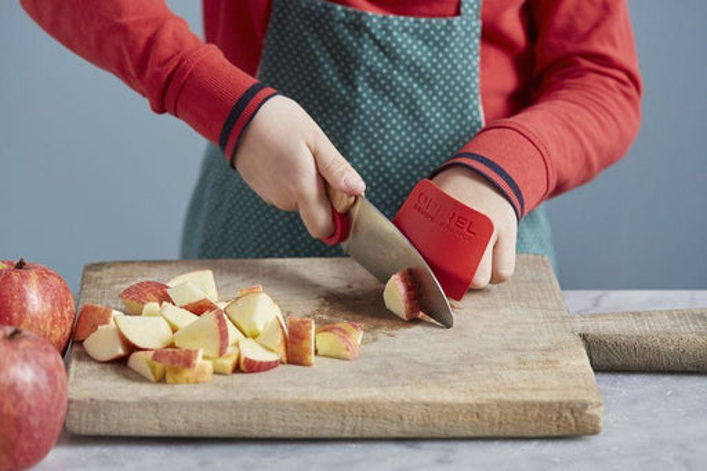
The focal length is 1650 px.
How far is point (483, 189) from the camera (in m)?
1.074
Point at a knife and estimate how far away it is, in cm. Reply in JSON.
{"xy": [384, 250], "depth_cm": 105.7}
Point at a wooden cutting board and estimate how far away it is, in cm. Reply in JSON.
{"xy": [369, 392], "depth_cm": 91.8}
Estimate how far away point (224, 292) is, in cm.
107.9
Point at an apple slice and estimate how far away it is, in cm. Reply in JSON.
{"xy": [145, 332], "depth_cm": 95.3}
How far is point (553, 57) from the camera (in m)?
1.203
